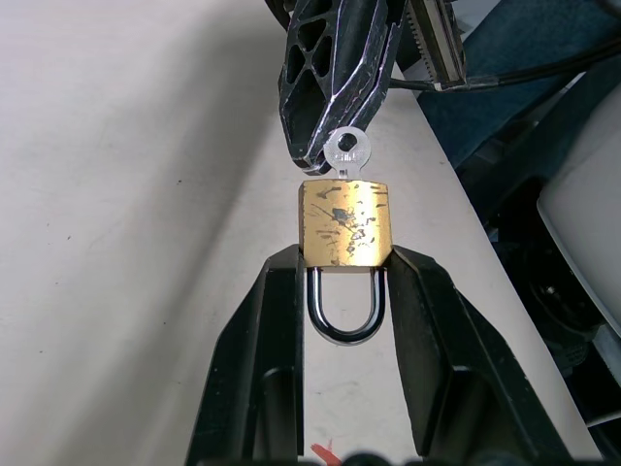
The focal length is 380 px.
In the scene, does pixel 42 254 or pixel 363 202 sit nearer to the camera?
pixel 363 202

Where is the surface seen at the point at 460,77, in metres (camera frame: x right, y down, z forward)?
(0.056, -0.059, 0.141)

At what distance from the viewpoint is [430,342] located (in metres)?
0.066

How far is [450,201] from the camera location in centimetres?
27.0

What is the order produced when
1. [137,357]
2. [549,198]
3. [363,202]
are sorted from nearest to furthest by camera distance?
[363,202] < [137,357] < [549,198]

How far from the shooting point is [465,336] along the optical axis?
6.5 cm

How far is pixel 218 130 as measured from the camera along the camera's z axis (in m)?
0.214

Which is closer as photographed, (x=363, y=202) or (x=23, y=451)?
(x=363, y=202)

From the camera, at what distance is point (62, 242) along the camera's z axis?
14.8 cm

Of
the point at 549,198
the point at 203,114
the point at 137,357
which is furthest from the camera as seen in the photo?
the point at 549,198

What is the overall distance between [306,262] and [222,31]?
0.767 feet

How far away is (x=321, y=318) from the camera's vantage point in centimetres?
9.0

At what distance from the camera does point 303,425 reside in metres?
0.069

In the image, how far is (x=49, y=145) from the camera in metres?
0.167

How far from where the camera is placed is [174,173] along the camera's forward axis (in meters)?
0.187

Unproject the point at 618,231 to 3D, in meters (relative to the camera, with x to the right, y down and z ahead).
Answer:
(0.179, -0.002, 0.219)

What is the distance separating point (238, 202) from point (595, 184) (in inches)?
8.38

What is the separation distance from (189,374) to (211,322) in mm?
22

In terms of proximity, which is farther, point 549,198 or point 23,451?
point 549,198

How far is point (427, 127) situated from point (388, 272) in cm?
24.7

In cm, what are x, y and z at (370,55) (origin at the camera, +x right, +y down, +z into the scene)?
(1.6, -4.7, 10.0)

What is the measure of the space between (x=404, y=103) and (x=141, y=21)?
0.661 ft

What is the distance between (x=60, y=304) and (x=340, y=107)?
0.394 feet
